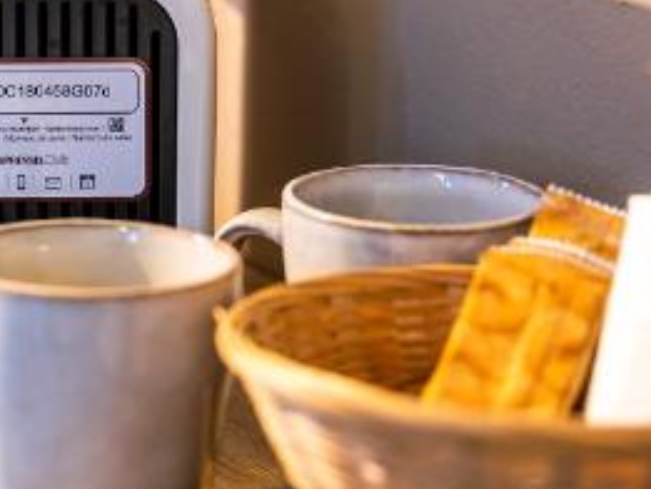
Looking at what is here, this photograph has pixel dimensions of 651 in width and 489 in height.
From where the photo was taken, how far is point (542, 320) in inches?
26.3

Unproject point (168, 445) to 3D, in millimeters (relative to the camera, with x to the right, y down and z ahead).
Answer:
(-54, 68, 688)

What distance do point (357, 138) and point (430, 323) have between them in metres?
0.36

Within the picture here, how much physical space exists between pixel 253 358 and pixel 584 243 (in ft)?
0.54

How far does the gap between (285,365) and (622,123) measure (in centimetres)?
35

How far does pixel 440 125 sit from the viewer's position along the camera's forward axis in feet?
3.29

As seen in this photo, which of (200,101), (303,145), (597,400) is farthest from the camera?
(303,145)

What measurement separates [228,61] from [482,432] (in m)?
0.62

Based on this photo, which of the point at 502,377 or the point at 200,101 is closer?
the point at 502,377

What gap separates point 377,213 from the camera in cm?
86

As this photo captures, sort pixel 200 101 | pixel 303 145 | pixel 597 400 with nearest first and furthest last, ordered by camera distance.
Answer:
pixel 597 400 < pixel 200 101 < pixel 303 145

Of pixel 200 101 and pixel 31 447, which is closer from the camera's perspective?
pixel 31 447

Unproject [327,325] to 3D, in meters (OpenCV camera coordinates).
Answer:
(0.00, 0.03, 0.70)

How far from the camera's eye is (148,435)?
0.68 m

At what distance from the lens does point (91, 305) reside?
0.65 metres

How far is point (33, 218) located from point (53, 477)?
269 mm

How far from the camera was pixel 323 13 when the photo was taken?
1.08 metres

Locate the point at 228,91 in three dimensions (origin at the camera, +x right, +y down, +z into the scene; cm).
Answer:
(-6, -9, 116)

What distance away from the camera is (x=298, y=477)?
0.62 m

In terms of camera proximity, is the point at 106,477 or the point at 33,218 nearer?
the point at 106,477

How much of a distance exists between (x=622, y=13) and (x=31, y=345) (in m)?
0.35

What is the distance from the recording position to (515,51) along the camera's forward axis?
950 millimetres

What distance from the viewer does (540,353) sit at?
2.17 ft
